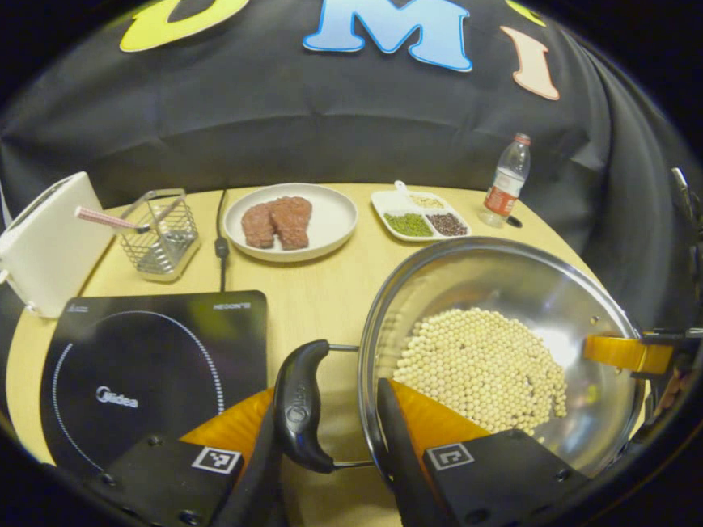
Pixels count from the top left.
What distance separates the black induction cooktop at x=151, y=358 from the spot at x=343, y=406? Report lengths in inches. about 7.2 inches
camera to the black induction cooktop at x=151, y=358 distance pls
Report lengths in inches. about 6.4 inches
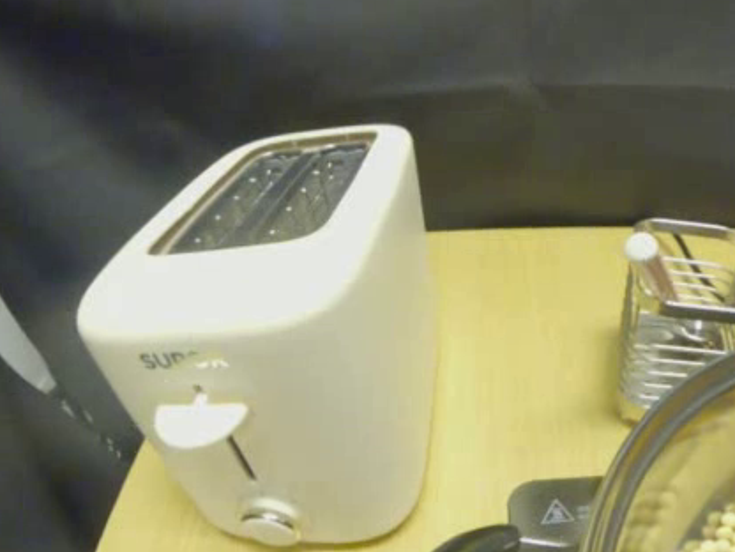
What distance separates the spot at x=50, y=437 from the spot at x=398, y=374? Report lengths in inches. about 18.2 inches
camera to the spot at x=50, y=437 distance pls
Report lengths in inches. about 20.4 inches
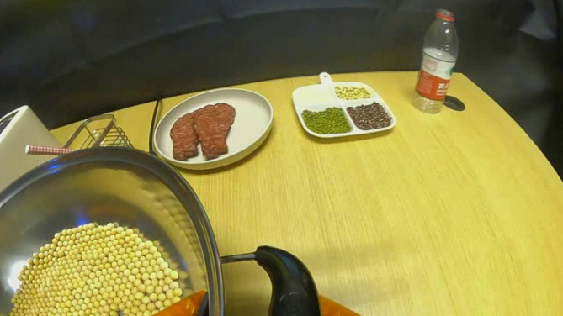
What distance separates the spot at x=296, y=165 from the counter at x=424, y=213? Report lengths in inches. about 7.5 inches
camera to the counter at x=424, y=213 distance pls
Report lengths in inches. about 11.8 inches
